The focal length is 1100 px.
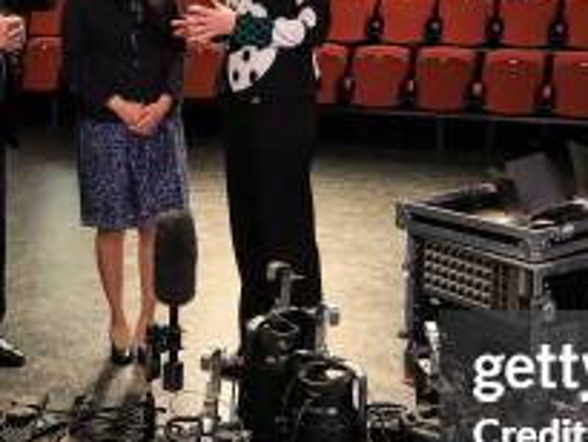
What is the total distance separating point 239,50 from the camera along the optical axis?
2888mm

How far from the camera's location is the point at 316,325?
2455 millimetres

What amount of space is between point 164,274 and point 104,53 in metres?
1.12

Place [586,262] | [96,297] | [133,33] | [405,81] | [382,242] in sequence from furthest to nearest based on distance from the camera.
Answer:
[405,81] → [382,242] → [96,297] → [133,33] → [586,262]

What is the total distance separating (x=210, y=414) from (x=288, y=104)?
3.30 ft

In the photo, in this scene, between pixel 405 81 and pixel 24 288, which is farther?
pixel 405 81

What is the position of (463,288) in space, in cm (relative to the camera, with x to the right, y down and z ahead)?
(43, 17, 283)

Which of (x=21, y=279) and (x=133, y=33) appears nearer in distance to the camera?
(x=133, y=33)

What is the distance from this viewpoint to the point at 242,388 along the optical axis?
99.3 inches

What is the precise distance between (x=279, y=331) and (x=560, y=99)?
4826 mm

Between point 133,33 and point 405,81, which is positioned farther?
point 405,81

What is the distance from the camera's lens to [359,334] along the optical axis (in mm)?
3785

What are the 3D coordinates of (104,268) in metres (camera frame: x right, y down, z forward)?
(-0.61, 0.15, 3.50)

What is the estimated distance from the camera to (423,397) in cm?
280

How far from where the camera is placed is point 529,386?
8.56 feet

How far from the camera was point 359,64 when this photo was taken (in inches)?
287

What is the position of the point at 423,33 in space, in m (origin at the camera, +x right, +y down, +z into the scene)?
(0.86, -1.25, 7.29)

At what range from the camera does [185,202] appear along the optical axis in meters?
3.53

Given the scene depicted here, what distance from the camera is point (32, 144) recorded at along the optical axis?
7.47m

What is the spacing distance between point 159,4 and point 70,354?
1.22 metres

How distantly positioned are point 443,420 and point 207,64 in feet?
18.1

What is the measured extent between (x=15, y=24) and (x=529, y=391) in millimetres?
1748

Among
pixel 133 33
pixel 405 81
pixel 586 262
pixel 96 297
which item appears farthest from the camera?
pixel 405 81
